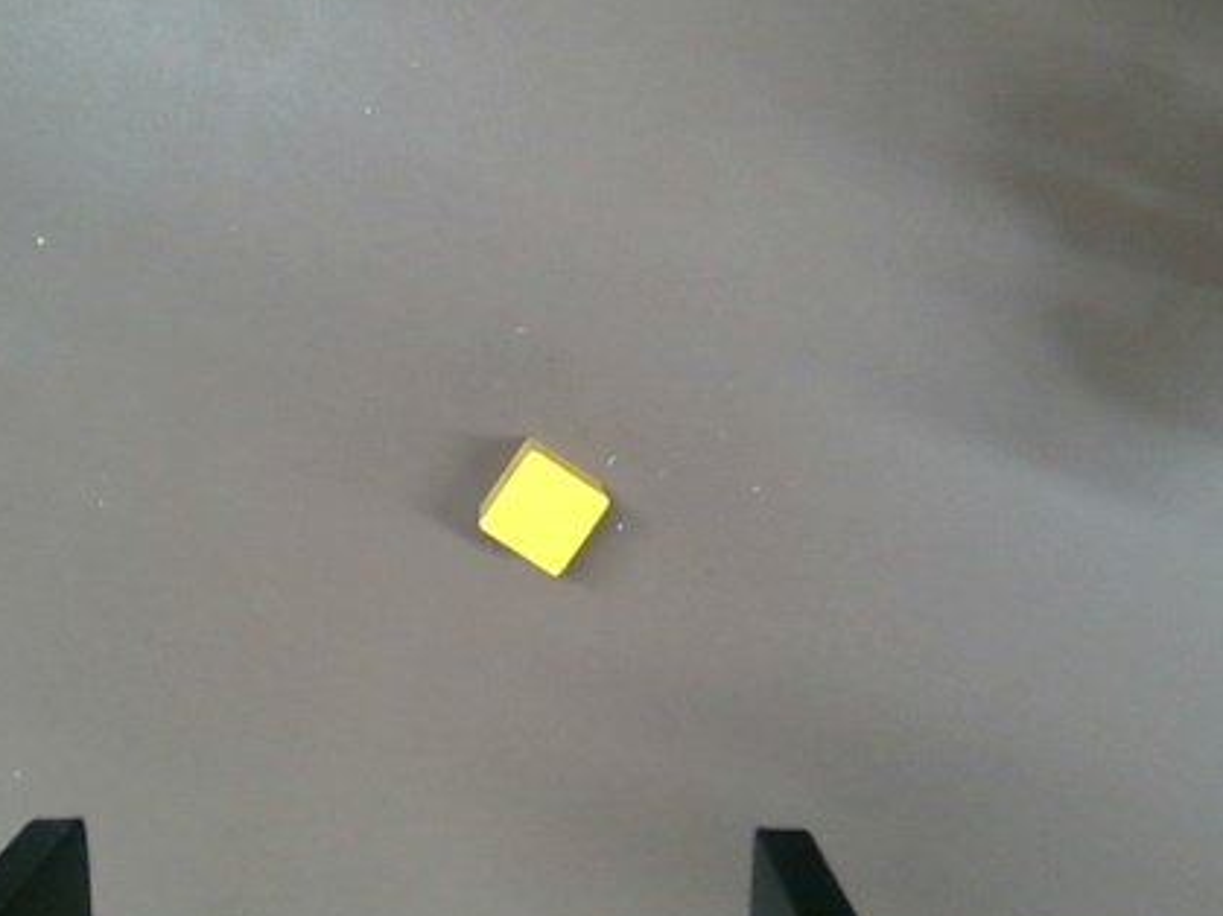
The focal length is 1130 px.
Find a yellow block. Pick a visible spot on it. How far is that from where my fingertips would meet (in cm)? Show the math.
Where the fingertips would meet: pixel (432, 856), depth ≈ 16.4 cm
Yellow block: pixel (547, 506), depth ≈ 57.9 cm
Ahead = object depth - fingertip depth = 57.9 - 16.4 = 41.5 cm
Right of the fingertips ≈ 3.2 cm
Down from the fingertips ≈ -2.9 cm
Distance = √(ahead² + right² + down²) = √(41.5² + 3.2² + (-2.9)²) = 41.7 cm
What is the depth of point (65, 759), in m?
0.66
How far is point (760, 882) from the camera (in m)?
0.14
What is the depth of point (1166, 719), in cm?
63.6
